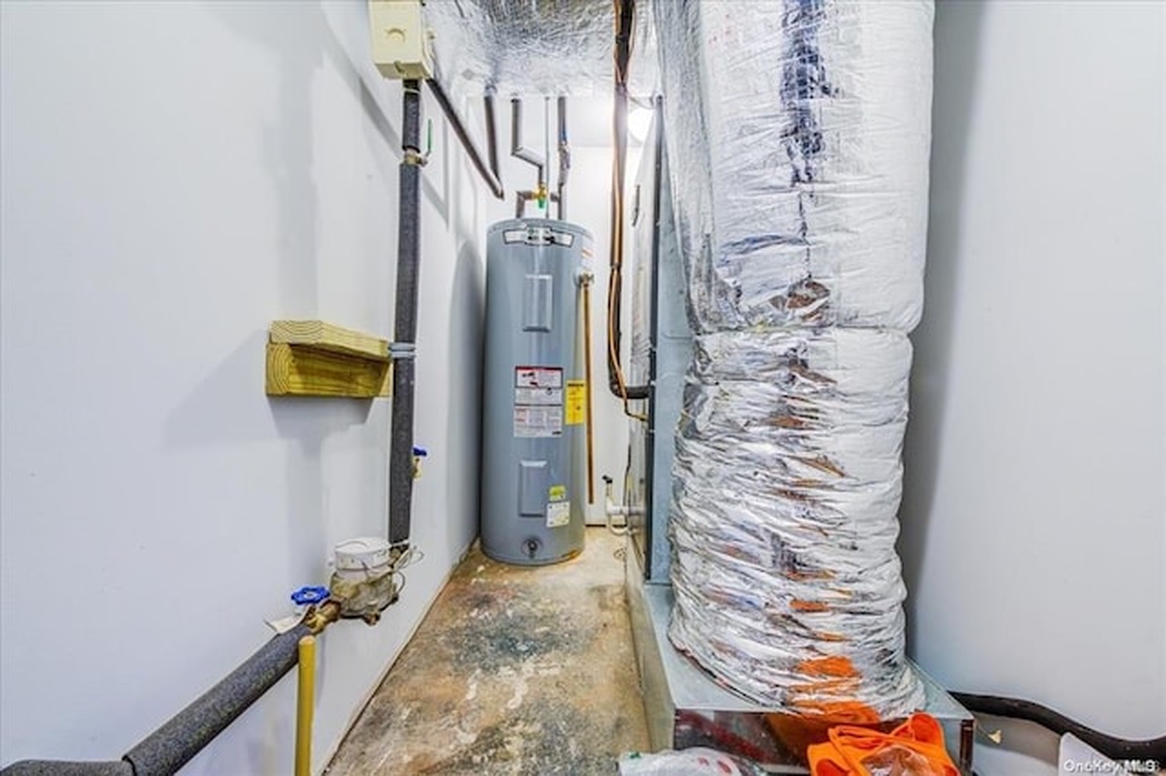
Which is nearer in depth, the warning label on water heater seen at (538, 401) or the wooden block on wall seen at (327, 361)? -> The wooden block on wall
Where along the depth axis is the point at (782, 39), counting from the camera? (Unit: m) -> About 0.914 m
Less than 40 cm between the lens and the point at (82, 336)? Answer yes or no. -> No
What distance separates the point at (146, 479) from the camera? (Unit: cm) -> About 75.4 cm
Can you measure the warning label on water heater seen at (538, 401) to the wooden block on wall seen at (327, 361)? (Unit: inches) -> About 48.6 in
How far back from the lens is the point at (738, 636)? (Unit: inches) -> About 37.7 in
